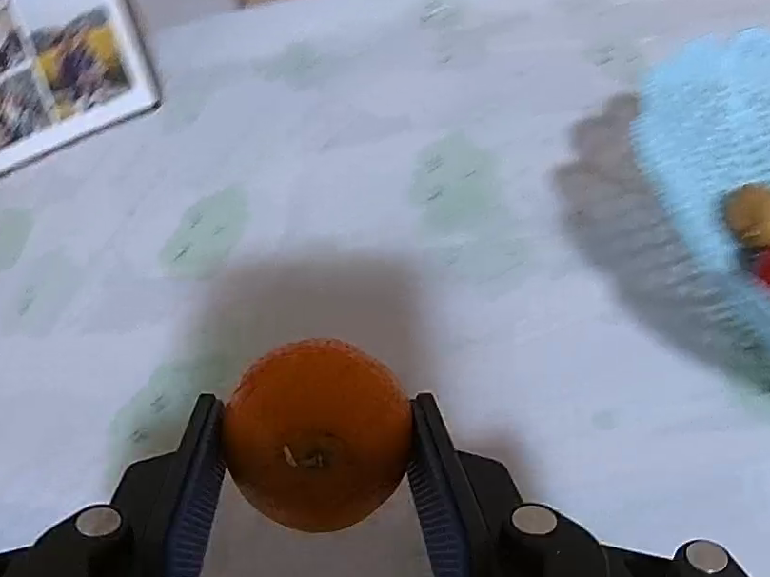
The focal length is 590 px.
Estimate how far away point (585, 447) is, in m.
0.157
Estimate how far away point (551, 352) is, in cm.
18.4
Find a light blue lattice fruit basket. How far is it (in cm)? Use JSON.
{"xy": [742, 107], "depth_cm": 20.8}
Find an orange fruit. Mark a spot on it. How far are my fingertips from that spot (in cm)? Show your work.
Where the fingertips would meet: pixel (316, 427), depth ≈ 12.9 cm
Orange fruit: pixel (319, 421), depth ≈ 10.1 cm
Ahead = object depth − fingertip depth = 10.1 − 12.9 = -2.8 cm
Right of the fingertips ≈ 0.0 cm
Down from the fingertips ≈ -0.9 cm
Straight-line distance = √(ahead² + right² + down²) = √((-2.8)² + 0.0² + (-0.9)²) = 2.9 cm
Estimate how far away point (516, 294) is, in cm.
20.8
